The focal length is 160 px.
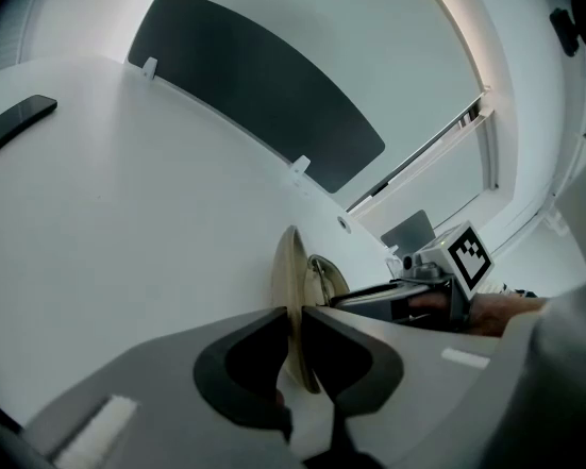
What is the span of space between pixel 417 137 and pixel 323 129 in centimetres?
51.5

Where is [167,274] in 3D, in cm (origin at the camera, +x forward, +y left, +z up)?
(11.9, 11.1, -3.6)

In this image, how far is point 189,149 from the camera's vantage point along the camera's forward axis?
222mm

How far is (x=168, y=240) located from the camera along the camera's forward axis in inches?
5.33

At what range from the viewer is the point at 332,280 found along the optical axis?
8.70 inches

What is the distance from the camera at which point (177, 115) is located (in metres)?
0.243

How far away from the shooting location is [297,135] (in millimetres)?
400

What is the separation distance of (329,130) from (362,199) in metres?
0.523

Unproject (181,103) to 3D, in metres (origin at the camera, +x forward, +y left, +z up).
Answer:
(0.273, 0.271, 0.315)

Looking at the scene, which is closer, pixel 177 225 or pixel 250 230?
pixel 177 225

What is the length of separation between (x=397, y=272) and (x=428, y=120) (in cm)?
67.8

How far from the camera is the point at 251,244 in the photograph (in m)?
0.208

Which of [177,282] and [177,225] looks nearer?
[177,282]

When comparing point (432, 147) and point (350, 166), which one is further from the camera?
point (432, 147)

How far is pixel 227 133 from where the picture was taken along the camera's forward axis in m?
0.334

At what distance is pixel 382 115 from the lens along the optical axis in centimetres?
48.4

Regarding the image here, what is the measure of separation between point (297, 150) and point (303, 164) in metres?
0.045
